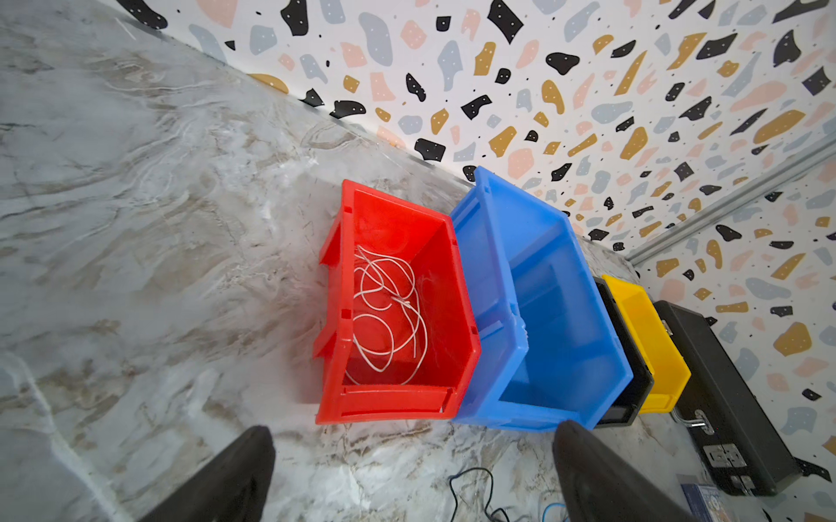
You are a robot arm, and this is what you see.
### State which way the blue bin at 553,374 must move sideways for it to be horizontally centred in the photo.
left

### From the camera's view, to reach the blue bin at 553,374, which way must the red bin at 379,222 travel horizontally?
right

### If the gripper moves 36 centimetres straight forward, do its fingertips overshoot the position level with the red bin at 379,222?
yep

